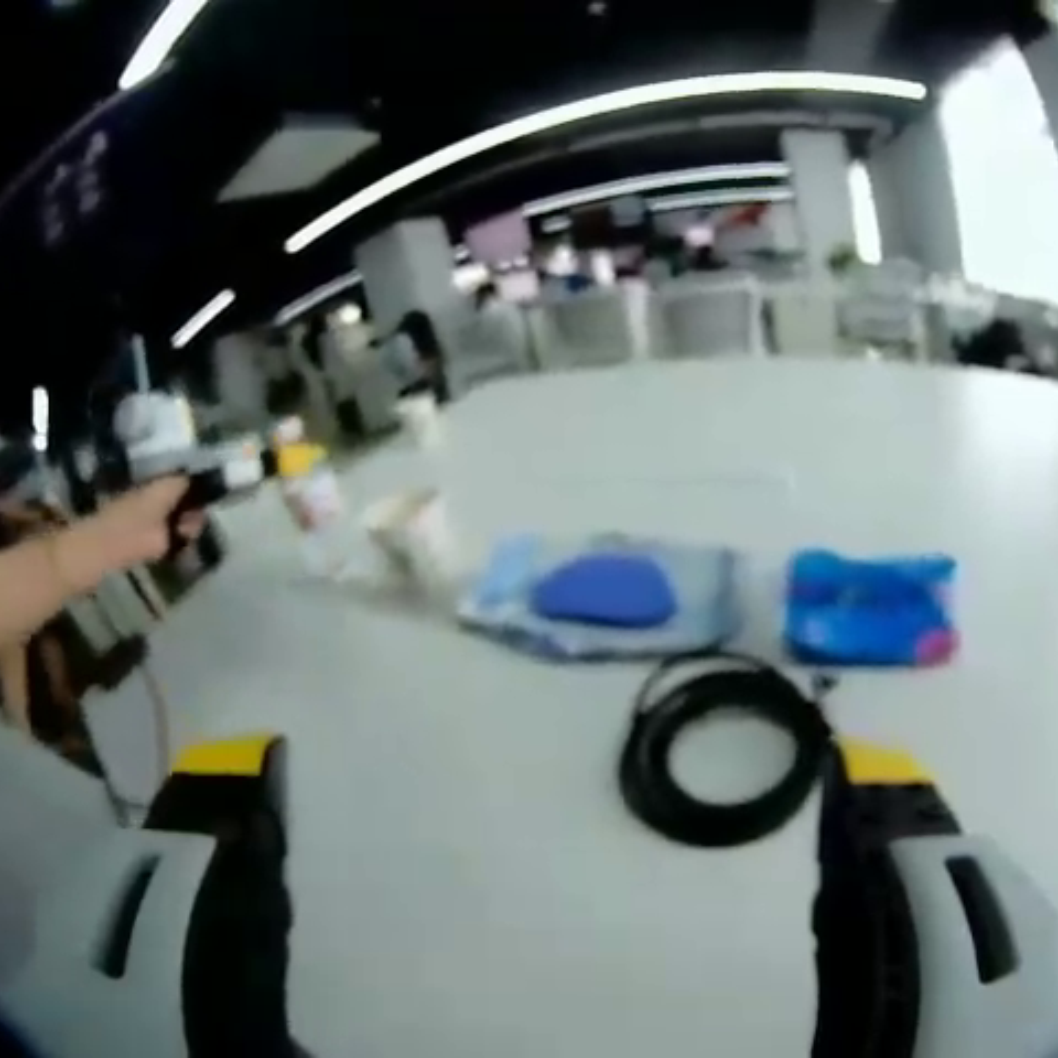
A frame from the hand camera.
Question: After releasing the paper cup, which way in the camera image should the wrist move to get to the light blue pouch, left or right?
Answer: right

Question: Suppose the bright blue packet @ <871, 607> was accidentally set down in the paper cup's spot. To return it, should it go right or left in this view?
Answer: right

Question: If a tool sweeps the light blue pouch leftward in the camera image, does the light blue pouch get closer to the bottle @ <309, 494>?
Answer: yes

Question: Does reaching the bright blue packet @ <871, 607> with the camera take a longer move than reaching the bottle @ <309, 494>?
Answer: no

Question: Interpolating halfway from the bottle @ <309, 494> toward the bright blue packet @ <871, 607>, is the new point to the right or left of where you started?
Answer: right

